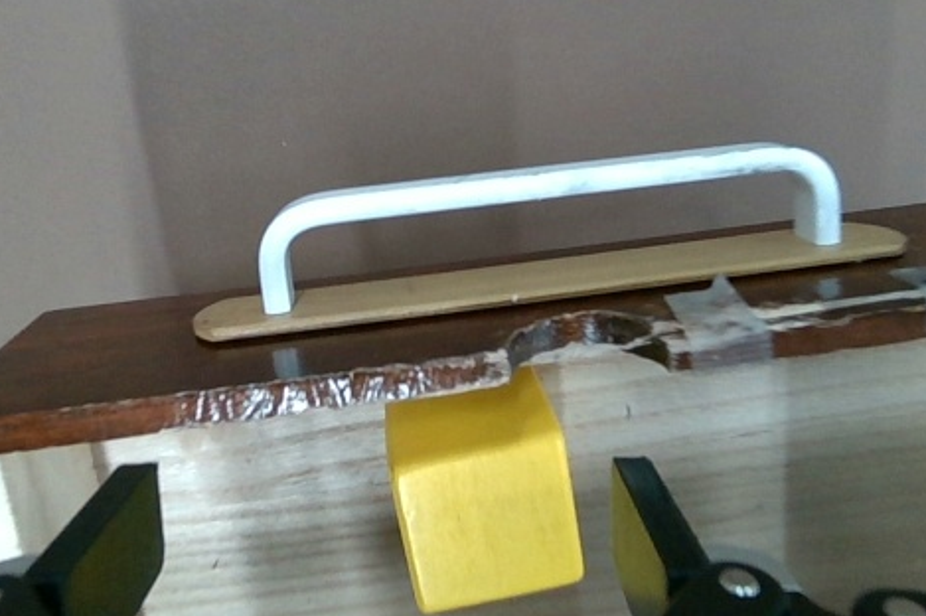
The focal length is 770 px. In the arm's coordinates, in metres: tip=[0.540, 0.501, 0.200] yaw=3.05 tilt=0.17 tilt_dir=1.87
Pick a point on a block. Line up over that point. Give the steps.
Block: pixel (482, 490)
Where the gripper would land: (381, 209)
Gap right in the picture ≈ 0.024 m
Gap up in the picture ≈ -0.026 m
Picture right, in the arm's axes = (cos(yaw), sin(yaw)) = (cos(3.05), sin(3.05)) = (-0.996, 0.091)
Picture up, in the arm's axes = (-sin(yaw), cos(yaw)) = (-0.091, -0.996)
Move = gap right × picture right + gap up × picture up = 0.024 × (-0.996, 0.091) + (-0.026) × (-0.091, -0.996) = (-0.022, 0.028) m
New position = tip + move = (0.540, 0.501) + (-0.022, 0.028) = (0.518, 0.529) m
Distance to move = √((-0.022)² + 0.028²) = 0.036 m
Already lined up (within 0.02 m)? 0.036 ≥ 0.02, so no
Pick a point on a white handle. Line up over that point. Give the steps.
White handle: pixel (551, 190)
Where the gripper would land: (381, 209)
Gap right in the picture ≈ 0.047 m
Gap up in the picture ≈ 0.047 m
Picture right, in the arm's axes = (cos(yaw), sin(yaw)) = (cos(3.05), sin(3.05)) = (-0.996, 0.091)
Picture up, in the arm's axes = (-sin(yaw), cos(yaw)) = (-0.091, -0.996)
Move = gap right × picture right + gap up × picture up = 0.047 × (-0.996, 0.091) + 0.047 × (-0.091, -0.996) = (-0.051, -0.043) m
New position = tip + move = (0.540, 0.501) + (-0.051, -0.043) = (0.489, 0.458) m
Distance to move = √((-0.051)² + (-0.043)²) = 0.067 m
Already lined up (within 0.02 m)? 0.067 ≥ 0.02, so no
